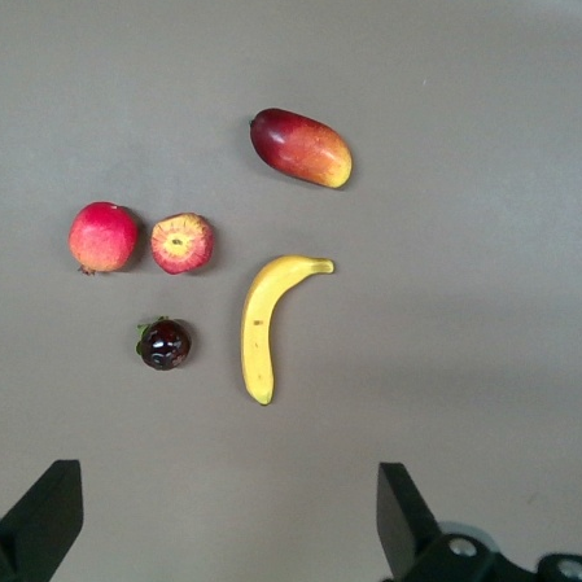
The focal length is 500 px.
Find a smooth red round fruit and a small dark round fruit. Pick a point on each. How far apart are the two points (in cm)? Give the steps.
Smooth red round fruit: pixel (103, 231), depth ≈ 55.1 cm
Small dark round fruit: pixel (162, 348), depth ≈ 58.2 cm
Gap in the image plane ≈ 14.4 cm
Depth gap = 58.2 - 55.1 = 3.1 cm
Straight-line distance = sqrt(gap in the image plane^2 + depth gap^2) = sqrt(14.4^2 + 3.1^2) = 14.7 cm
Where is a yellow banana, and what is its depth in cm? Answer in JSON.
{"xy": [289, 270], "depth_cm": 58.0}
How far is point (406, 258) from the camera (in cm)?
60.2
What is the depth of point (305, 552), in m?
0.658
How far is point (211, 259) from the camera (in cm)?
61.7
